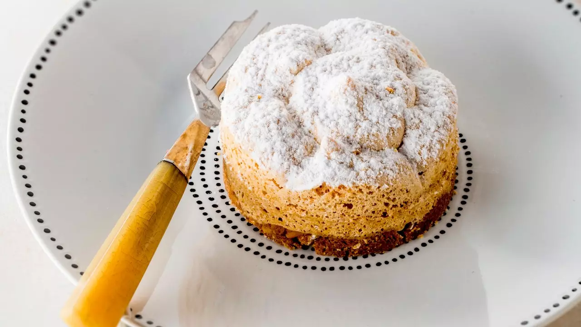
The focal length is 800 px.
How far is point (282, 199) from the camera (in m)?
0.253
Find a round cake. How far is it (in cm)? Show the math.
Position in the image: (338, 137)
Endpoints: (230, 69), (446, 205)
Size in the image = √((446 - 230)² + (205 - 69)²) = 255 px
Real size ≈ 8.2 cm
Distance from the camera = focal length × real size / size in the image = 800 × 8.2 / 255 = 25.7 cm
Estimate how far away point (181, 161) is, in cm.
26.6
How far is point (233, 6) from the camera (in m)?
0.329
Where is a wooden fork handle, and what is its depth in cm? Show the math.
Position in the image: (134, 239)
Endpoints: (80, 326), (202, 124)
Size in the image = √((202 - 80)² + (326 - 124)²) = 236 px
Real size ≈ 7.0 cm
Distance from the camera = focal length × real size / size in the image = 800 × 7.0 / 236 = 23.7 cm
